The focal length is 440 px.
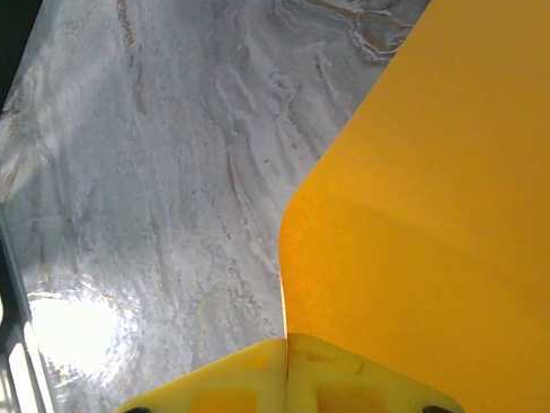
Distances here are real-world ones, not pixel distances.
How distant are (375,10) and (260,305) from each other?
113 millimetres

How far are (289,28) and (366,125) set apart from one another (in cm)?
6.7

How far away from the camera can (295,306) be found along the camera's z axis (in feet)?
0.46

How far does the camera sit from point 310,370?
0.08 meters

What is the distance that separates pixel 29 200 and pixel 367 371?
329 millimetres

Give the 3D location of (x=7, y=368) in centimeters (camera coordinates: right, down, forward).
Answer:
(-19.1, 11.6, 31.9)

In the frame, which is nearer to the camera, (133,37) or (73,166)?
(133,37)

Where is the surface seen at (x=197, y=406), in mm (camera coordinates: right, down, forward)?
(-12, 32, 71)

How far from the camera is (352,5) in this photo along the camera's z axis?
15.5cm

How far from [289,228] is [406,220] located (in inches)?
1.82

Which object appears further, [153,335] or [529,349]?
[153,335]

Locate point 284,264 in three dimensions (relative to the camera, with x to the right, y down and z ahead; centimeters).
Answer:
(0.3, 2.0, 15.1)

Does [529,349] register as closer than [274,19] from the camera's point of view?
Yes

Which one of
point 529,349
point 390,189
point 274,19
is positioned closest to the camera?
point 529,349

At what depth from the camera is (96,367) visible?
23.8 cm

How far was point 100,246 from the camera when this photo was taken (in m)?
0.25

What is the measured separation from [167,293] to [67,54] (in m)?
0.22

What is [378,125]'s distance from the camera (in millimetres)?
129

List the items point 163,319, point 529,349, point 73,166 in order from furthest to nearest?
1. point 73,166
2. point 163,319
3. point 529,349

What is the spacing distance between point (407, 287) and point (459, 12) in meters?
0.07

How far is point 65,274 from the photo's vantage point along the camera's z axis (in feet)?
0.91

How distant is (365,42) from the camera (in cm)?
14.9

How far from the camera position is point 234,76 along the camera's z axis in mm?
193
